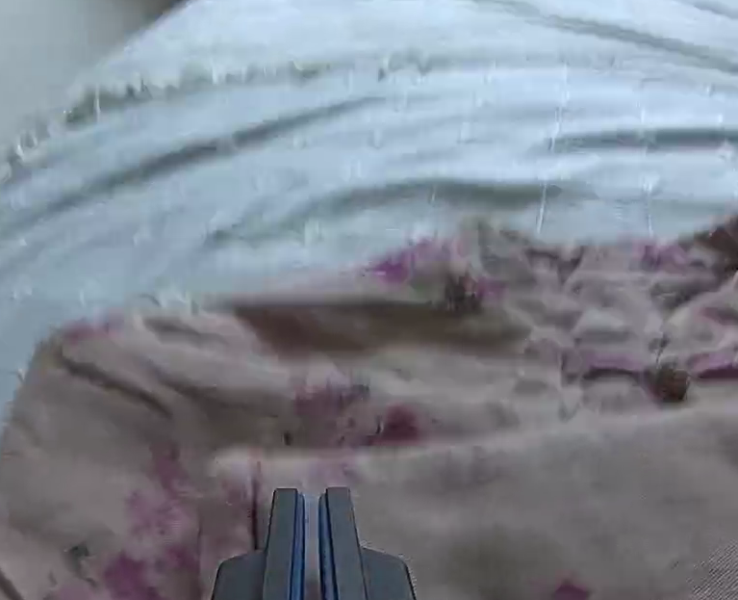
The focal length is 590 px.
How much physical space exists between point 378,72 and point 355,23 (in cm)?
22.0

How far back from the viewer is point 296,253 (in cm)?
36.9

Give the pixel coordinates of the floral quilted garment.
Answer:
(647, 495)

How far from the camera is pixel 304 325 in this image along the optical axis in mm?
255

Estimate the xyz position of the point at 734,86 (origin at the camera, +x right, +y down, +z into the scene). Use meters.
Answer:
(0.378, -0.224, 0.496)

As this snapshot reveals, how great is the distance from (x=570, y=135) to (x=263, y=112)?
292mm

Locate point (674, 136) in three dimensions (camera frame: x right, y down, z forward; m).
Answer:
(0.251, -0.136, 0.425)

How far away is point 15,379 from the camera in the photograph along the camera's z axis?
318mm

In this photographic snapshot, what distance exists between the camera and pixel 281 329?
25.3 cm

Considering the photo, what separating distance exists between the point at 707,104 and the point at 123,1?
1817 millimetres

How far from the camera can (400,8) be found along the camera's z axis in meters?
0.80

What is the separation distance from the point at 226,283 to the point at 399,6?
2.107 feet

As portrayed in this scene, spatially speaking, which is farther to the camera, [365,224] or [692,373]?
[365,224]

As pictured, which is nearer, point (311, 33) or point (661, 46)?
point (661, 46)

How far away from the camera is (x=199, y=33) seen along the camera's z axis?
0.85 metres

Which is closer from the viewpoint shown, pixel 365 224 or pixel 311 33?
pixel 365 224

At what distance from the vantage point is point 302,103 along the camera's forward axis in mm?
560

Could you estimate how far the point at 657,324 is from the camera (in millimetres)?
251
